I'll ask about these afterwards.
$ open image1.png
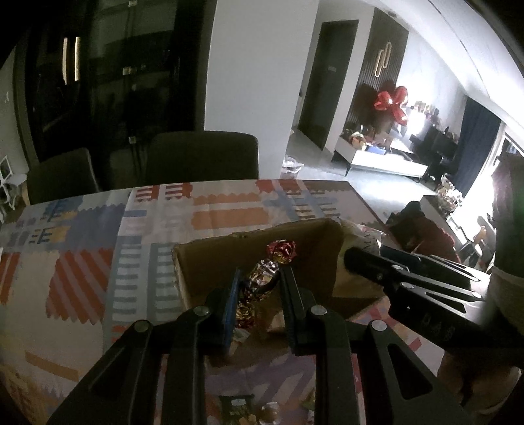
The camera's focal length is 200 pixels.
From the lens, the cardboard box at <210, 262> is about 0.257 meters away.
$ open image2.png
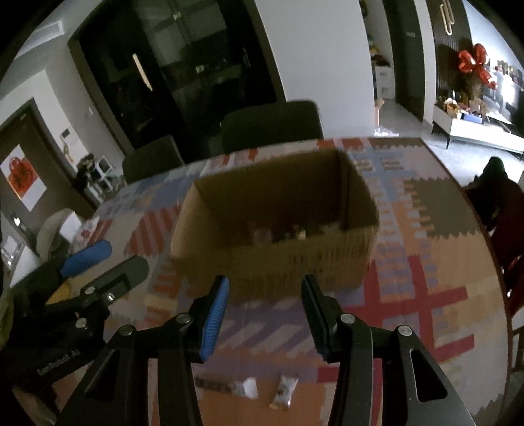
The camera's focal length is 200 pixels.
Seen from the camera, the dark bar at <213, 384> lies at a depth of 0.222 meters.
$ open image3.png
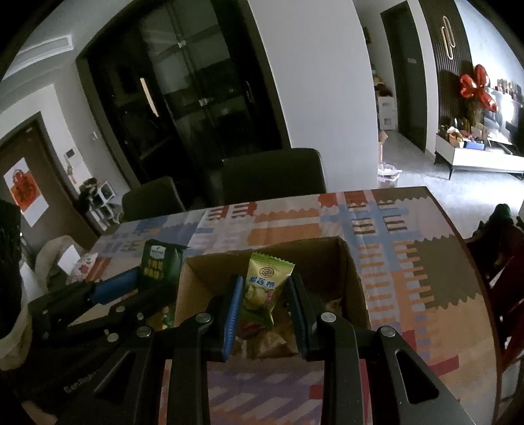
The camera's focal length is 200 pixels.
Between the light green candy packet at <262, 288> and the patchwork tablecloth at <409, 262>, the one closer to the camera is the light green candy packet.
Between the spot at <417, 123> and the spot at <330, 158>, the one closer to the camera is the spot at <330, 158>.
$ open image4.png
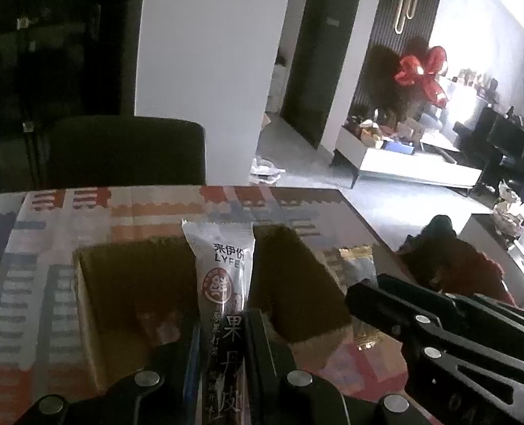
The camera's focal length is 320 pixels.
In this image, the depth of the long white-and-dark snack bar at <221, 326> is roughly 0.110 meters.
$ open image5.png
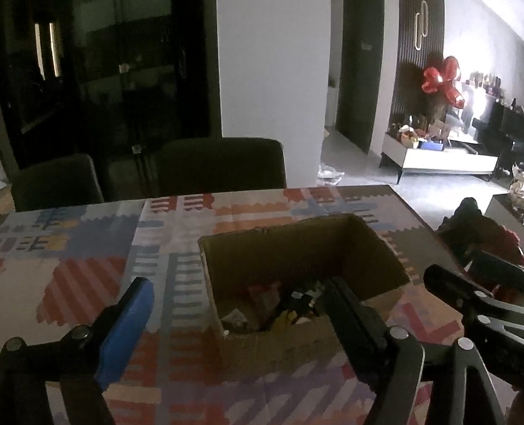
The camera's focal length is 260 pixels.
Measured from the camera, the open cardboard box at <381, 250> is 0.326 meters away.
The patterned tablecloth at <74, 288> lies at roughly 0.399 meters from the camera.
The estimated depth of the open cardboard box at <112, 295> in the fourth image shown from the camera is 0.306 meters.
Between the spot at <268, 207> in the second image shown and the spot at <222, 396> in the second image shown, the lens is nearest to the spot at <222, 396> in the second image shown.
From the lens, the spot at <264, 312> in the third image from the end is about 0.120 meters away.
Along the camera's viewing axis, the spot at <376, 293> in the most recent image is 0.340 meters out.
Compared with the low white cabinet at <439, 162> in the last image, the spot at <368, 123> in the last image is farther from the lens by 0.551 meters.
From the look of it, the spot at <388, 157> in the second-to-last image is 2.428 meters from the camera.
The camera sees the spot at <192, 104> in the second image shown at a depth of 1.291 meters.
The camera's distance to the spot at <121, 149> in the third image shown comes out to 1.463 meters.
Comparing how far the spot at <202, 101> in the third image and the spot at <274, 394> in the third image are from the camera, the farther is the spot at <202, 101> in the third image.
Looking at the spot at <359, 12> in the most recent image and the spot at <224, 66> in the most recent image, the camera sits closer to the spot at <224, 66> in the most recent image.
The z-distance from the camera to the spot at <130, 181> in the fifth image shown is 1.546 meters.
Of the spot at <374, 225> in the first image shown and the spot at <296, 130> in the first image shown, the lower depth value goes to the spot at <374, 225> in the first image shown.
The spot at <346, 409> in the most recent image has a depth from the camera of 0.266 meters.
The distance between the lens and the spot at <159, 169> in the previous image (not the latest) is 0.679 meters.
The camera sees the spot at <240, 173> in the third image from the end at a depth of 0.689 meters.
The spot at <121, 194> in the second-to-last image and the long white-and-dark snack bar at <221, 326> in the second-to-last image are 0.556 meters apart.
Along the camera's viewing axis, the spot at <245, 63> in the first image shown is 0.904 meters out.
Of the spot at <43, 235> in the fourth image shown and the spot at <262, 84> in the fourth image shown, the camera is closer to the spot at <43, 235> in the fourth image shown.
